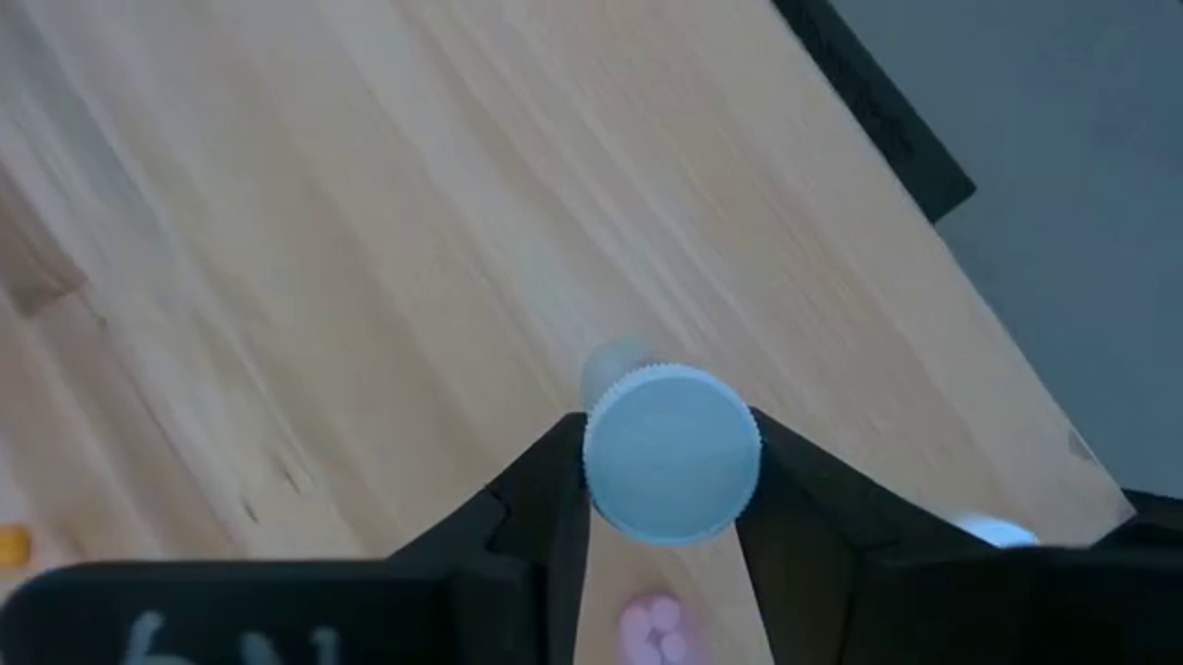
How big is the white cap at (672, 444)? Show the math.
True size ≈ 2.6 cm
Opposite edges: (672, 364), (672, 544)
Size in pixels = 544 - 364 = 180 px
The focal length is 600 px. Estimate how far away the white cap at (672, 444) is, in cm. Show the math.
Distance from the camera = focal length * true size / size in pixels = 600 * 2.6 / 180 = 8.7 cm
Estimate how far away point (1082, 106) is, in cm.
122.8
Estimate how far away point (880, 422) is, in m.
0.177
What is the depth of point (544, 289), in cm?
18.0
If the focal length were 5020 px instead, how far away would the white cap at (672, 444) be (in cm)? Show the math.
Distance from the camera = focal length * true size / size in pixels = 5020 * 2.6 / 180 = 72.5 cm
